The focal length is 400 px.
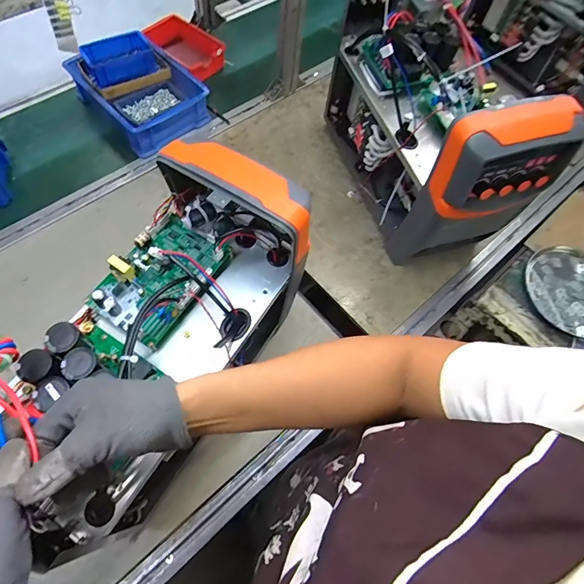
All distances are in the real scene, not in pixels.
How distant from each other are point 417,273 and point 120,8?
123.4 cm

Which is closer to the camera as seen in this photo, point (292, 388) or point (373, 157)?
point (292, 388)

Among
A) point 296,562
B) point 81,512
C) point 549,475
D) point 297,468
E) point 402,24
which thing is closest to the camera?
point 549,475

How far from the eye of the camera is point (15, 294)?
2.371 ft

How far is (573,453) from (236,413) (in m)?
0.22

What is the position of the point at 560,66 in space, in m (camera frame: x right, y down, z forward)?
(0.769, -0.648, 1.155)

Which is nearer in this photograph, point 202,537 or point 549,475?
point 549,475

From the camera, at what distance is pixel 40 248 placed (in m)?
0.75

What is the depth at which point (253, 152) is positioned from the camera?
0.90 m

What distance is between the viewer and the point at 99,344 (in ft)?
1.52

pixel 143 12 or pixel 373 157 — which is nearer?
pixel 373 157

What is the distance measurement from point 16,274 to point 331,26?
1070 millimetres

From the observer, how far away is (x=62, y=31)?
1.936 ft

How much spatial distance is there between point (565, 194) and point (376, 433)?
1.26 meters

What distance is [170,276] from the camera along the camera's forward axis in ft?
1.68

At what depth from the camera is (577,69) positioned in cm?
113.4

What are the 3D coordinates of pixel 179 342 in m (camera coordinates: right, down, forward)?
(-0.144, 0.064, 0.502)

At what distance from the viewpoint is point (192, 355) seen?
50.2cm

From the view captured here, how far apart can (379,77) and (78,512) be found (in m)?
0.81

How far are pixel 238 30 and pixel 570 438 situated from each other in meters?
1.30

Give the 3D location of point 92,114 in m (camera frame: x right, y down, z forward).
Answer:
(-0.478, -0.425, 0.922)

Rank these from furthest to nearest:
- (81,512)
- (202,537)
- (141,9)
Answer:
1. (141,9)
2. (202,537)
3. (81,512)

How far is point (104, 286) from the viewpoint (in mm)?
496
